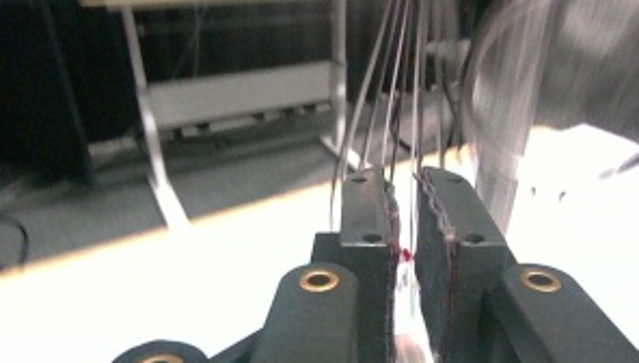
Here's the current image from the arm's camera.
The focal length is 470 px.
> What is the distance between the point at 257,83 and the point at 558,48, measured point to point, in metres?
1.607 metres or so.
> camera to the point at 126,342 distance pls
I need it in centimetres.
About 34.2 centimetres.
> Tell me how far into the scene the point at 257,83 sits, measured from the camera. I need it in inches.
About 67.7 inches from the camera.
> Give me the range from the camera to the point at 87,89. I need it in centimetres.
I'd say 187.3 centimetres.
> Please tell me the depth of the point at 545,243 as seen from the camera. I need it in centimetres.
That's 43.6 centimetres.
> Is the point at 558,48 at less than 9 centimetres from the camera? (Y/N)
N
